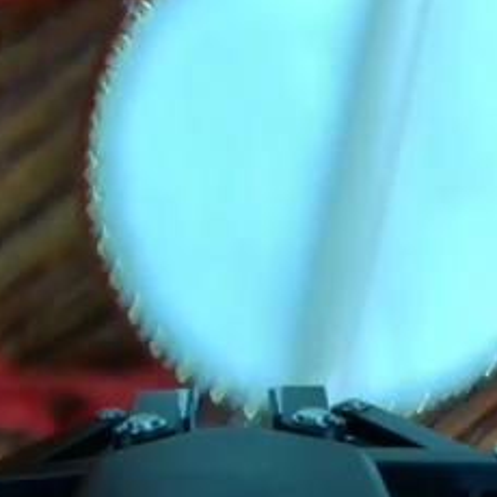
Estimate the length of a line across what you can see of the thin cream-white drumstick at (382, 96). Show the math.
Physical size ≈ 1.8 cm
Opposite edges: (353, 89), (410, 103)
Size in pixels = √((410 - 353)² + (103 - 89)²) = 59 px
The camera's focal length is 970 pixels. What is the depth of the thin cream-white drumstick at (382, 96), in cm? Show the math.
Distance from the camera = focal length · physical size / size in pixels = 970 · 1.8 / 59 = 29.6 cm
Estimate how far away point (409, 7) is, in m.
0.30
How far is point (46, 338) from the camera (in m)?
0.41
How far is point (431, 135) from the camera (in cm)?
30.1
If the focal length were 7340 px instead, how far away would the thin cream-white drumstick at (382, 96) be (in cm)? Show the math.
Distance from the camera = focal length · physical size / size in pixels = 7340 · 1.8 / 59 = 223.9 cm
